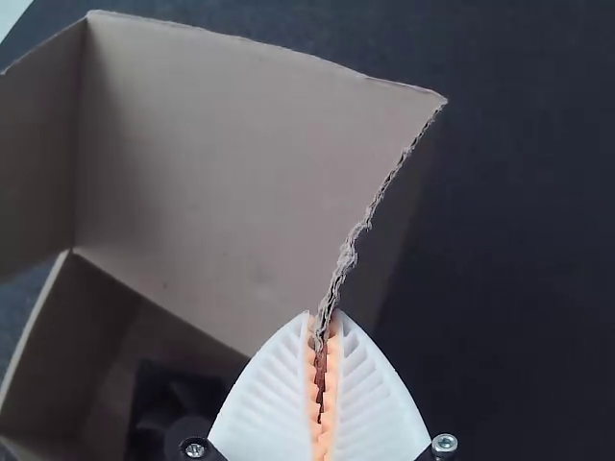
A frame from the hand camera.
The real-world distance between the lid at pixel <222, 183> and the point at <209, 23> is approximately 275 mm.
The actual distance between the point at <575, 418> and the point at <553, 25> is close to 293 mm.
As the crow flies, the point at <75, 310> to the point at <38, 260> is 51 mm.
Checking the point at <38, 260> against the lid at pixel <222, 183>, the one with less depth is the lid at pixel <222, 183>.
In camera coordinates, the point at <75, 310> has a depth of 275 mm.
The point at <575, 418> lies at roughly 258 mm from the camera.
